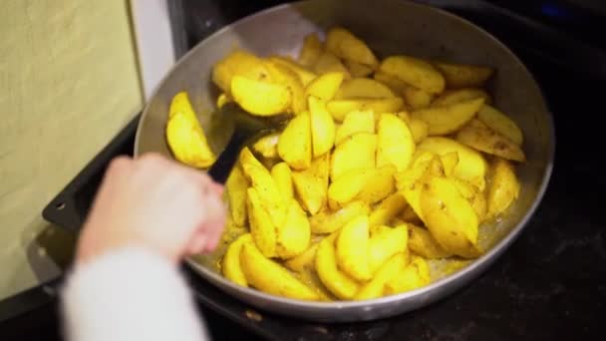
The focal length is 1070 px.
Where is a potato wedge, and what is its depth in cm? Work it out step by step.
Location: (450, 217)
Opposite edges: (429, 178), (471, 257)
Span in the image = sqrt((471 - 429)**2 + (257 - 178)**2) = 89 px
Physical span ~ 6.1 cm
Distance from the camera = focal length * physical span / span in the image = 1070 * 6.1 / 89 = 73.3 cm
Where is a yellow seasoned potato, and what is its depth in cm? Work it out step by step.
Location: (271, 275)
Opposite edges: (240, 255), (317, 299)
Span in the image = sqrt((317 - 240)**2 + (299 - 255)**2) = 89 px
Physical span ~ 5.9 cm
Distance from the camera = focal length * physical span / span in the image = 1070 * 5.9 / 89 = 70.9 cm
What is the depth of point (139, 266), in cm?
55.3
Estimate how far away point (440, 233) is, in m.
0.724
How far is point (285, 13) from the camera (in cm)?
90.2
